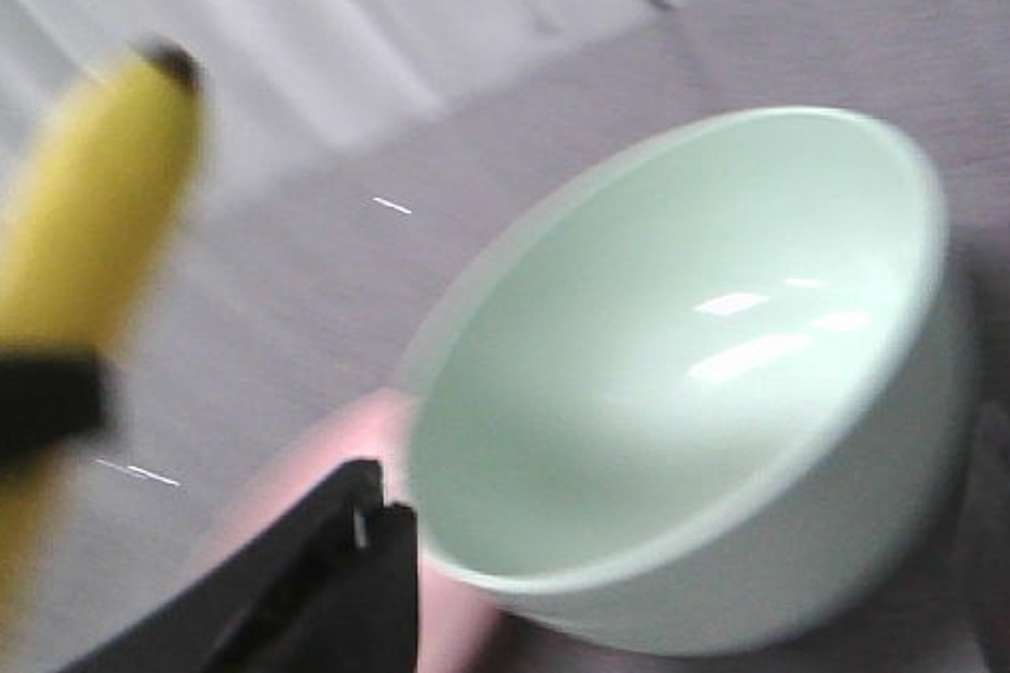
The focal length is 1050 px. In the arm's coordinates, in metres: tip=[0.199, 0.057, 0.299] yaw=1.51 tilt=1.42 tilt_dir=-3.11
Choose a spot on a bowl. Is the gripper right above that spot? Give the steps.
Bowl: at (689, 369)
Where the gripper would land: below the image
Error right in the image: about -0.089 m
Error up in the image: about 0.253 m
Image right, in the arm's axes = (cos(yaw), sin(yaw)) = (cos(1.51), sin(1.51)) = (0.061, 0.998)
Image up, in the arm's axes = (-sin(yaw), cos(yaw)) = (-0.998, 0.061)
Move = error right * image right + error up * image up = -0.089 * (0.061, 0.998) + 0.253 * (-0.998, 0.061) = (-0.258, -0.073) m
New position = tip + move = (0.199, 0.057) + (-0.258, -0.073) = (-0.059, -0.016) m
Length of the move = sqrt((-0.258)^2 + (-0.073)^2) = 0.268 m
Lined up (within 0.02 m)? 0.268 >= 0.02, so no
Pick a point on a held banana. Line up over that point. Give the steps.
Held banana: at (82, 231)
Where the gripper would land: below the image
Error right in the image: about -0.146 m
Error up in the image: about 0.139 m
Image right, in the arm's axes = (cos(yaw), sin(yaw)) = (cos(1.51), sin(1.51)) = (0.061, 0.998)
Image up, in the arm's axes = (-sin(yaw), cos(yaw)) = (-0.998, 0.061)
Move = error right * image right + error up * image up = -0.146 * (0.061, 0.998) + 0.139 * (-0.998, 0.061) = (-0.148, -0.137) m
New position = tip + move = (0.199, 0.057) + (-0.148, -0.137) = (0.051, -0.080) m
Length of the move = sqrt((-0.148)^2 + (-0.137)^2) = 0.202 m
Lined up already (within 0.02 m)? 0.202 >= 0.02, so no
